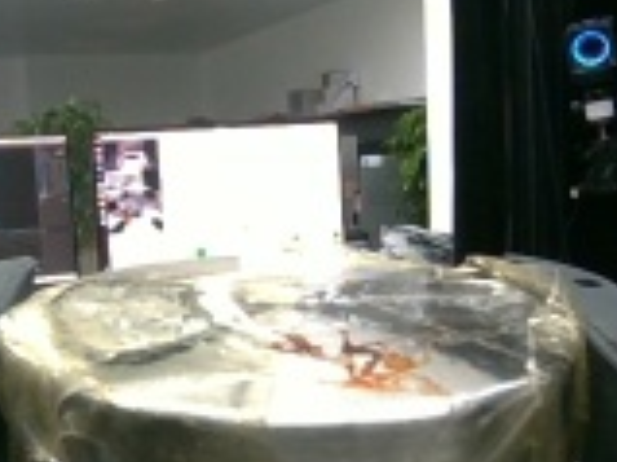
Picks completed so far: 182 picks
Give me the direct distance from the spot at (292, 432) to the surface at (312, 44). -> 5.95 m.
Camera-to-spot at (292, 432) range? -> 0.07 m.
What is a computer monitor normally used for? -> It is used for displaying pictures, text and programs from a computer.
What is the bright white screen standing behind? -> the round, shiny wrapped object
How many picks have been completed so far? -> 182 picks
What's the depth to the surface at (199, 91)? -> 6.55 m.
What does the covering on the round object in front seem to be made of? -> It seems to be made of clear, shiny plastic film.
